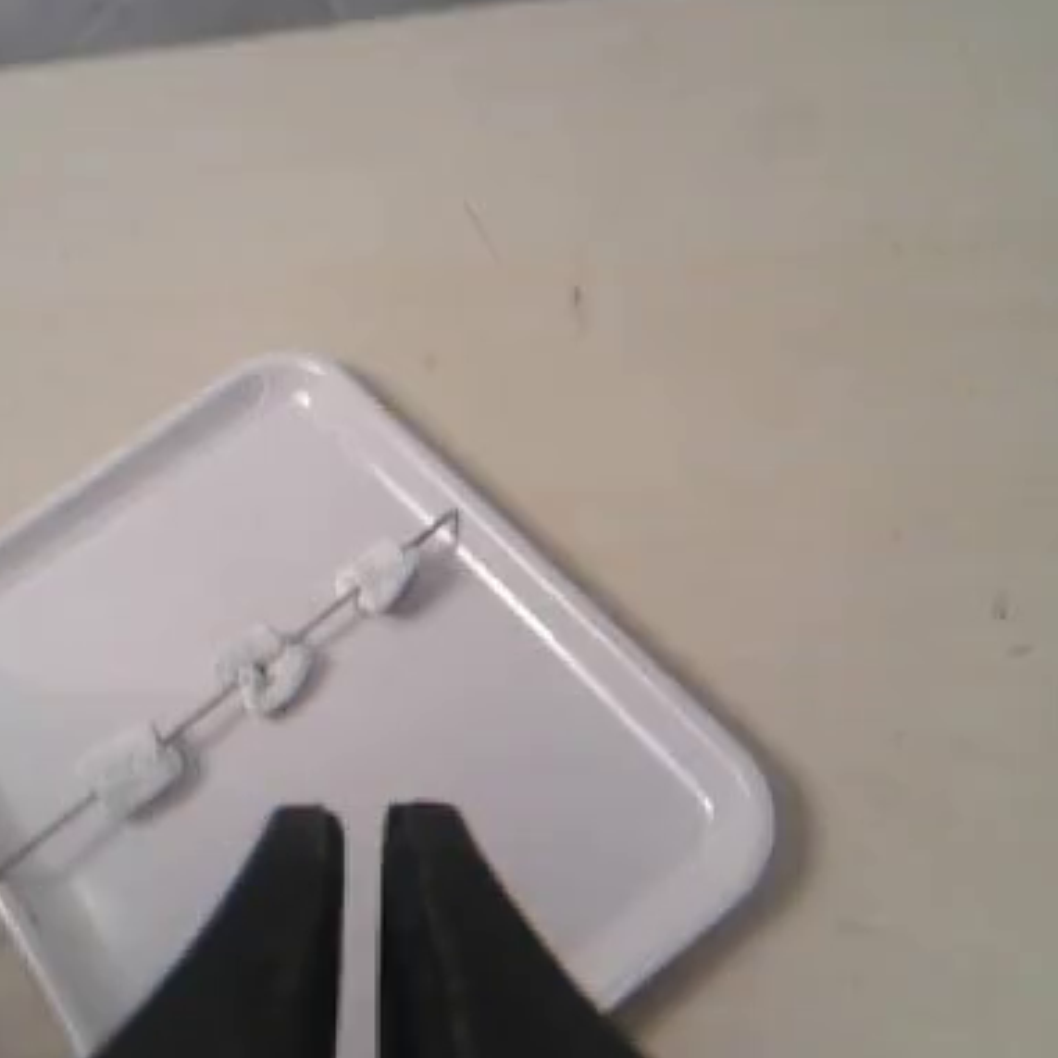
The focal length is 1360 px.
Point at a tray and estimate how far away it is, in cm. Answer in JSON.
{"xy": [501, 701], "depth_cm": 41.4}
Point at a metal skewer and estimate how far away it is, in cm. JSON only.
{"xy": [26, 848], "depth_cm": 42.4}
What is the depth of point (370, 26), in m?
0.628
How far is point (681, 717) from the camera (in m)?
0.389
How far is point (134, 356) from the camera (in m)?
0.540
